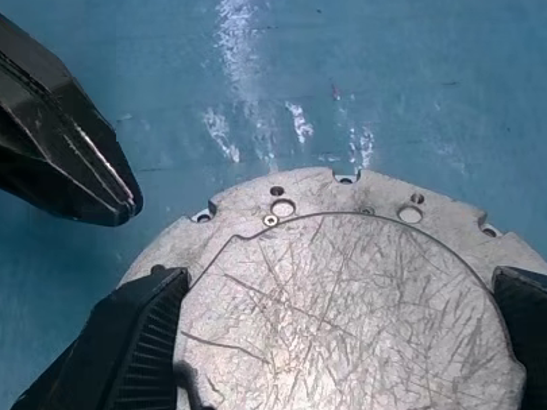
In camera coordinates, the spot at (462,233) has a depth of 4.2 in.
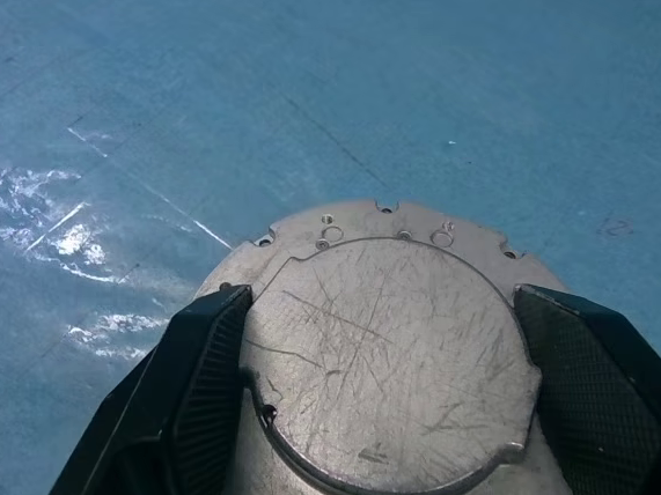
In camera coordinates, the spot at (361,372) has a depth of 3.4 in.
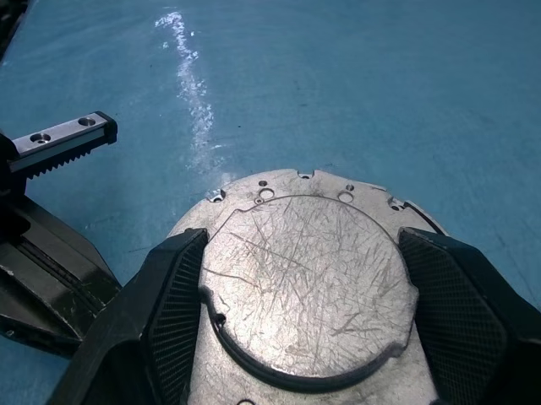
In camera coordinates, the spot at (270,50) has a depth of 9.9 in.
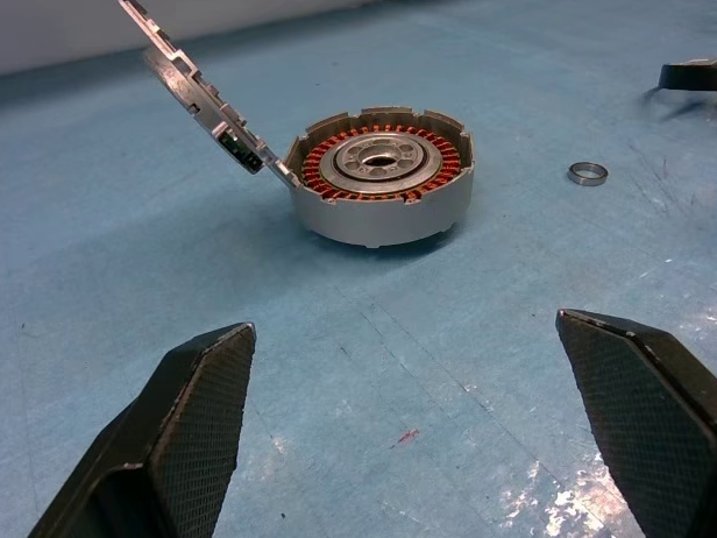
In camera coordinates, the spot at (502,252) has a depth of 8.2 in.
